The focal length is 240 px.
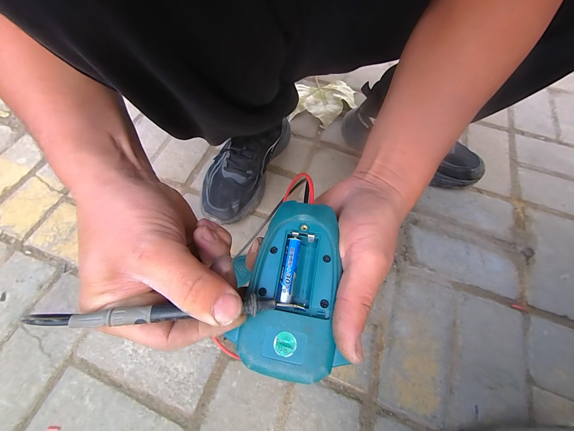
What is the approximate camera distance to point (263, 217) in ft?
1.45

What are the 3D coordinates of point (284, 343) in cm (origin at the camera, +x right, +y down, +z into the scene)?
(-0.2, 7.5, 14.2)

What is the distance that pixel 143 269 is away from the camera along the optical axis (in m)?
0.12

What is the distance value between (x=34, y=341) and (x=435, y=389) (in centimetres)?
55.8

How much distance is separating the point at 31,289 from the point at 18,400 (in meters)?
0.15

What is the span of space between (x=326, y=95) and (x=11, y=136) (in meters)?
0.69

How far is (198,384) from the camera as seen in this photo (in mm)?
323

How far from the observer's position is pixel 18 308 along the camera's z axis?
14.36 inches

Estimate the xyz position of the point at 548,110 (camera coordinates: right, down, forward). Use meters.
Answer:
(0.623, -0.249, 0.583)

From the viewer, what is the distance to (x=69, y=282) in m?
0.39

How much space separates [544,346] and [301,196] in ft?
1.40

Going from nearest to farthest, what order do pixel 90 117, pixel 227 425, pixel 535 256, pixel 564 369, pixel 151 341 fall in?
pixel 151 341
pixel 90 117
pixel 227 425
pixel 564 369
pixel 535 256

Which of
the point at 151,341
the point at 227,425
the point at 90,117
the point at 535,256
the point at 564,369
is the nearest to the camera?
the point at 151,341

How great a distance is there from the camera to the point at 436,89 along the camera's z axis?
187 millimetres

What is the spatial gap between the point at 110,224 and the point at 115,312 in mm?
44

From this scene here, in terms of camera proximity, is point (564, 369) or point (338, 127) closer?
point (564, 369)

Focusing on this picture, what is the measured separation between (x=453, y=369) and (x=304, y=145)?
44.9 cm

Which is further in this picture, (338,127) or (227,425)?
(338,127)

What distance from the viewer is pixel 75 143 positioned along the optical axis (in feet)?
0.49

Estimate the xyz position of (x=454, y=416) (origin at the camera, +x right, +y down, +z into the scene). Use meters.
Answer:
(0.217, 0.260, 0.316)

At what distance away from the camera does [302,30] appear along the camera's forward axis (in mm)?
245

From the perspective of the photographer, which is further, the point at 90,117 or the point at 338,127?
the point at 338,127

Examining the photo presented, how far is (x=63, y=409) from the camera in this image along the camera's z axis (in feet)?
1.02
